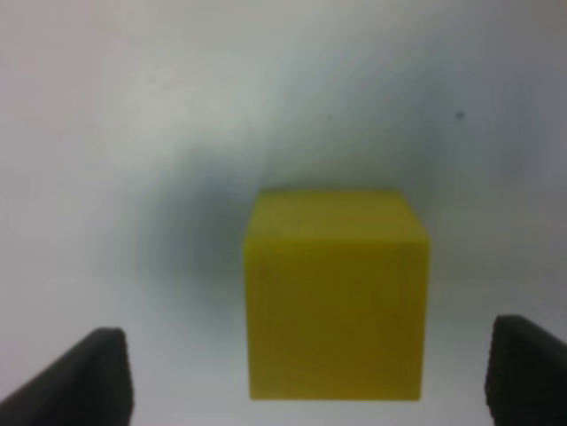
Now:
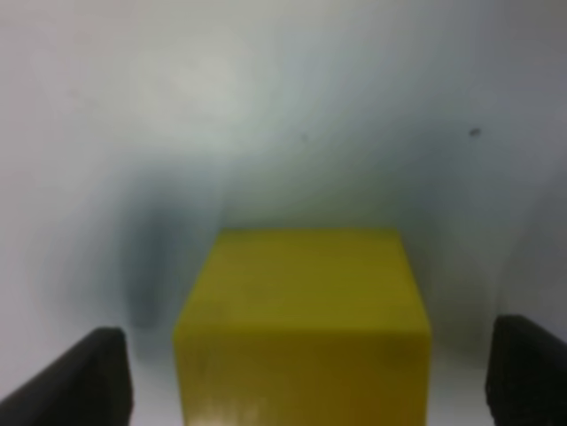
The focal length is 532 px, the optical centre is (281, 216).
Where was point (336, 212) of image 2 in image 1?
[354, 180]
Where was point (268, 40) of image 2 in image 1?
[306, 43]
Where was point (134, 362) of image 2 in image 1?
[183, 306]
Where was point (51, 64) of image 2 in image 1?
[136, 58]
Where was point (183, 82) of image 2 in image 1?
[239, 74]
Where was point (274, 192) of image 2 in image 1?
[305, 163]
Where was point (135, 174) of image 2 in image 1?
[196, 147]
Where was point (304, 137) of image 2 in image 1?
[331, 119]
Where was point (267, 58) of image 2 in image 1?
[305, 57]
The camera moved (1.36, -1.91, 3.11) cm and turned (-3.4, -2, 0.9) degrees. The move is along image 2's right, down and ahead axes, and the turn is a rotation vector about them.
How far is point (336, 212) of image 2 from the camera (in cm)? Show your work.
In image 1: (354, 180)
Lens distortion: small
Without the rotation = (354, 180) rotated by (3.4, 2, -0.9) degrees = (373, 147)
Disparity in y = 147 − 212 = -65 px
Pixels from centre = 147 − 216 = -69 px
Depth = (focal length × move down − pixels from centre × move ahead) ÷ disparity = (532 × (-1.91) − (-69) × 3.11) ÷ (-65) = (-1016.12 − (-214.59)) ÷ (-65) = -801.53 ÷ (-65) = 12.3 cm
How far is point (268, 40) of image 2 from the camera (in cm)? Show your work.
In image 1: (306, 43)
Lens distortion: small
Without the rotation = (306, 43) rotated by (3.4, 2, -0.9) degrees = (322, 6)
Disparity in x = 322 − 268 = 54 px
Pixels from centre = 322 − 281 = 41 px
Depth = (focal length × move right − pixels from centre × move ahead) ÷ disparity = (532 × 1.36 − 41 × 3.11) ÷ 54 = (723.52 − 127.51) ÷ 54 = 596.01 ÷ 54 = 11.0 cm
